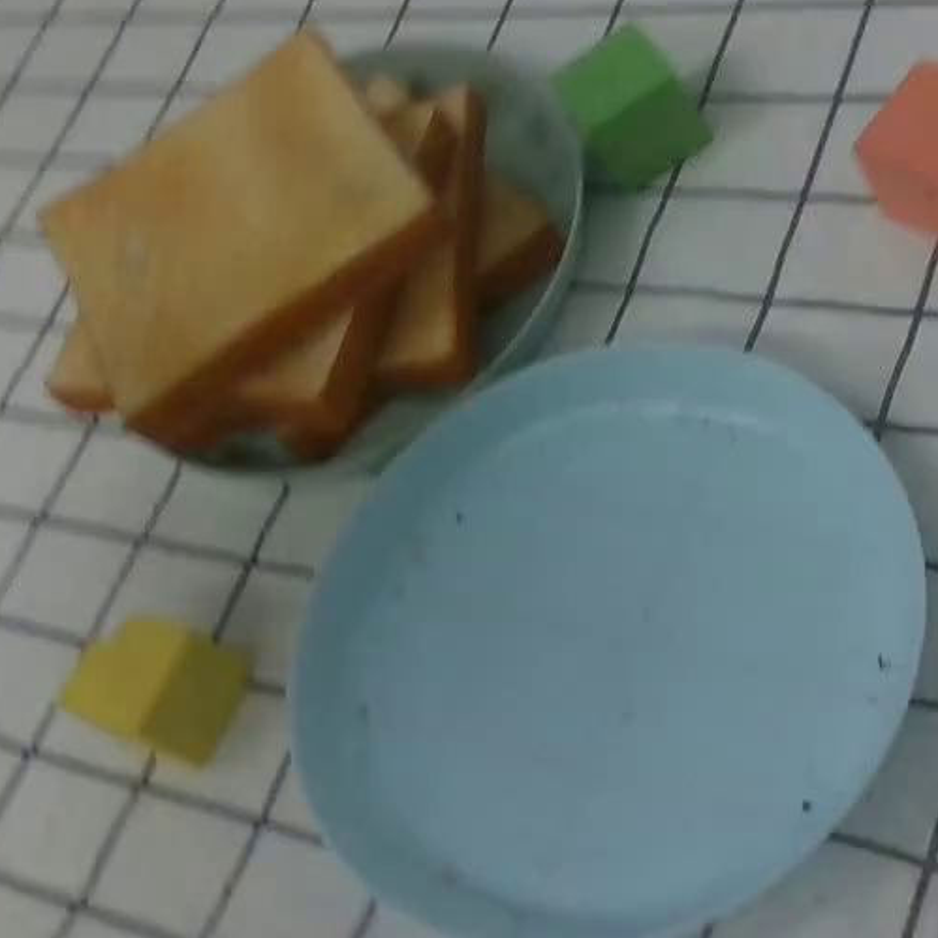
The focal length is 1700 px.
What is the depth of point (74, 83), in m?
0.75
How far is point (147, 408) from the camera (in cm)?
51.9
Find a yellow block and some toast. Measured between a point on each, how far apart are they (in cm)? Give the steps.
Yellow block: pixel (162, 679), depth ≈ 50.3 cm
Toast: pixel (203, 290), depth ≈ 53.1 cm
Difference across the image ≈ 11.8 cm
Depth difference = 53.1 - 50.3 = 2.8 cm
Total distance = √(difference across the image² + depth difference²) = √(11.8² + 2.8²) = 12.1 cm
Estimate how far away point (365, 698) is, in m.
0.51
